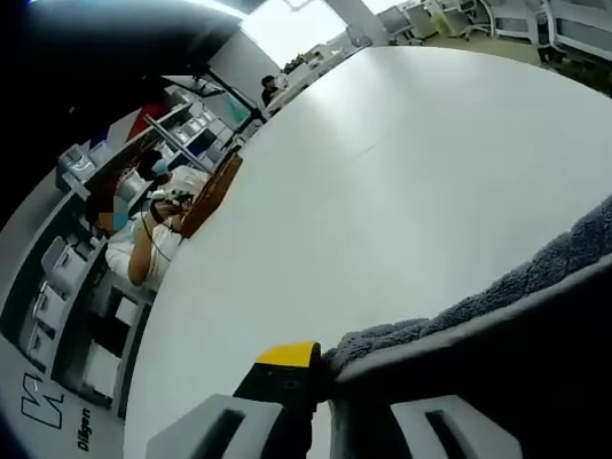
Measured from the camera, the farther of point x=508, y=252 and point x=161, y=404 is point x=161, y=404.
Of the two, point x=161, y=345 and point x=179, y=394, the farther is point x=161, y=345.
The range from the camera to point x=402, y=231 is 17.8 cm.
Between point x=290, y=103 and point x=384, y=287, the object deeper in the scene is point x=290, y=103.
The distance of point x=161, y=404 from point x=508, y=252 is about 54.8 cm.
